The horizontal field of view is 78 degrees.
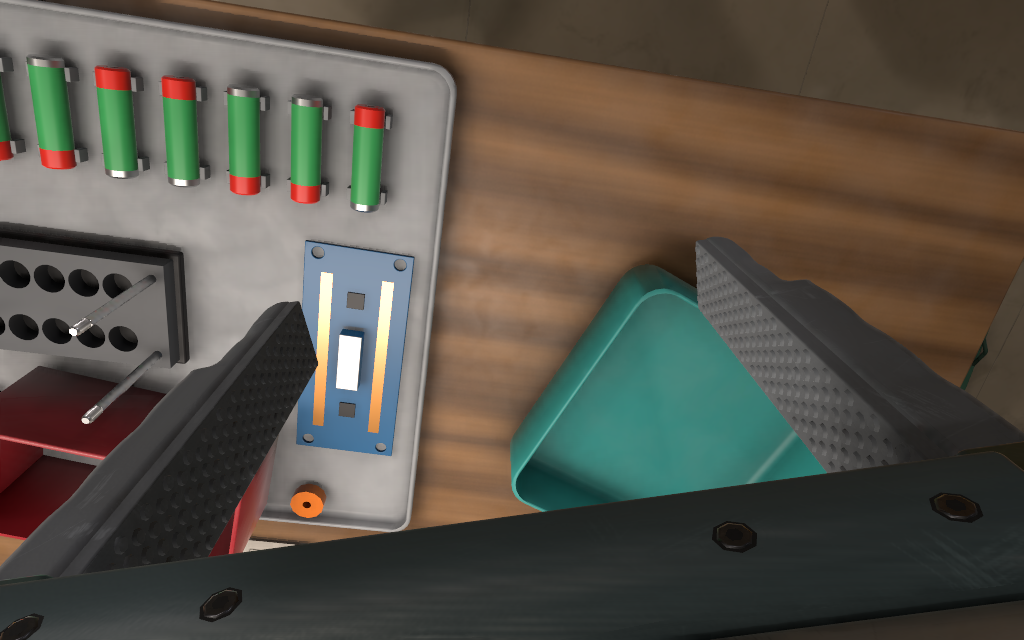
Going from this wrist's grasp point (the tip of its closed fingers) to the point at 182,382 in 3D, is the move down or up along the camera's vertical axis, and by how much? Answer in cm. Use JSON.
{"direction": "down", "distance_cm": 2.1}

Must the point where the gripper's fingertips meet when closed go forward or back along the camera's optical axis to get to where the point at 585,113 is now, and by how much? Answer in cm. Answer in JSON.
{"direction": "forward", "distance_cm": 19.6}

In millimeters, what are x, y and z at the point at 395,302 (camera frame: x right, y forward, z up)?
(-82, 445, 12)

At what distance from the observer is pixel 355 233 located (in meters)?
0.427

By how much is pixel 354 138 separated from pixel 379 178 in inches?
1.11

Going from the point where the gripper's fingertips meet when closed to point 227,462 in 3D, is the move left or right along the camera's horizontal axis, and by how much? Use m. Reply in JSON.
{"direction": "left", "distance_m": 0.062}

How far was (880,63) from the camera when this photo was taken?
3.643 feet

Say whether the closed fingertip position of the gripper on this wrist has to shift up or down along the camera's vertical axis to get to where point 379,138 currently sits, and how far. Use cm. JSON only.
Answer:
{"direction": "up", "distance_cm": 10.7}

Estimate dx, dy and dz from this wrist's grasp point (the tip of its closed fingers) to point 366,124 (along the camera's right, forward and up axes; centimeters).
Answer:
(-8.5, 17.4, 11.3)

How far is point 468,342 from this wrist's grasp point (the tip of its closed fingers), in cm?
26.1

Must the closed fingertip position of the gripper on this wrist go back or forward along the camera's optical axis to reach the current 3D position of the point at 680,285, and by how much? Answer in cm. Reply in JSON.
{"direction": "forward", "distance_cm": 21.3}

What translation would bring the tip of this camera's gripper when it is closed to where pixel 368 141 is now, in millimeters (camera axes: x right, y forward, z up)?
(-84, 178, 104)

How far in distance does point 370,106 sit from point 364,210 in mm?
64

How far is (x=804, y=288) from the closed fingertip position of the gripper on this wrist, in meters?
0.093

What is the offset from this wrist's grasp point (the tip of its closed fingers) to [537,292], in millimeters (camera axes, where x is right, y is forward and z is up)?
(22, 244, 15)

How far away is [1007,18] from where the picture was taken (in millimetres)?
1087

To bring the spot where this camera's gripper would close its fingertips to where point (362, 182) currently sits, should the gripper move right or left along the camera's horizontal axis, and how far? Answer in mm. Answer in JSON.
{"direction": "left", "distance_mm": 90}

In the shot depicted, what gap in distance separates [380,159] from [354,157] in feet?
0.052

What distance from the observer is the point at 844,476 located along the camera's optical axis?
7.6 cm

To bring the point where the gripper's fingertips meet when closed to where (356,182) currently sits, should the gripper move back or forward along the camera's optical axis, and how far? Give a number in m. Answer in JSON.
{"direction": "forward", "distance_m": 0.189}
